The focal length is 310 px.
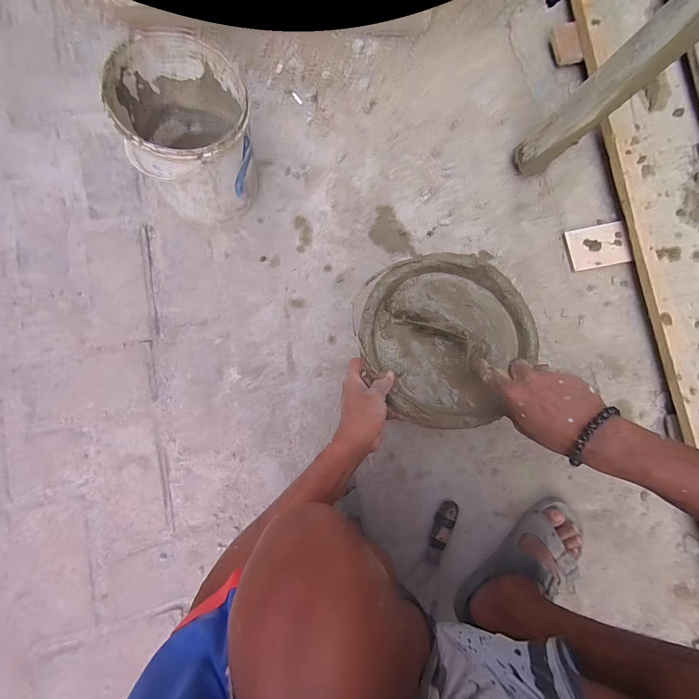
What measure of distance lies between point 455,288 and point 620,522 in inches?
19.47

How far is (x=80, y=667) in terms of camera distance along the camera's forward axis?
0.451 meters

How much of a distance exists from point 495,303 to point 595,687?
1.482 feet

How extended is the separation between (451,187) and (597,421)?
51.4 cm

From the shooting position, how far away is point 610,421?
0.289 metres

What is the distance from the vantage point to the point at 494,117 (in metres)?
0.604

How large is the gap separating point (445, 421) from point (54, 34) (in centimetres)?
94.9

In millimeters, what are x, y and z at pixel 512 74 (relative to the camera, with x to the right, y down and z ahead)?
(312, -525, 592)

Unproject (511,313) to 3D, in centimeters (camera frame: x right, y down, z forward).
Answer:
(24.0, -5.3, 45.9)

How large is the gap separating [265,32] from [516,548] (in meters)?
1.038

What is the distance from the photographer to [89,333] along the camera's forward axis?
51.1cm

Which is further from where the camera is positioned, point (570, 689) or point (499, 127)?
point (499, 127)

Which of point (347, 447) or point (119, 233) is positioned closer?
point (347, 447)

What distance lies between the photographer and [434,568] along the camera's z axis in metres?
0.527

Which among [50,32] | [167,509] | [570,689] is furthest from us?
[50,32]

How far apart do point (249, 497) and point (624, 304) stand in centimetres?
73.3

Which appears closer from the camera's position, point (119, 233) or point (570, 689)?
point (570, 689)

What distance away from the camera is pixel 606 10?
1.740 ft

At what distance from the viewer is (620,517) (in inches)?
20.91

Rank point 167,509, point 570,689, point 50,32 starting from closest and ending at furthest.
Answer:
point 570,689
point 167,509
point 50,32

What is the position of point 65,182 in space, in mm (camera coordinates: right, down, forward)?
(-486, -286, 532)

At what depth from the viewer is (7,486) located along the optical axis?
469 mm

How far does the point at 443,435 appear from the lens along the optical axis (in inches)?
22.29
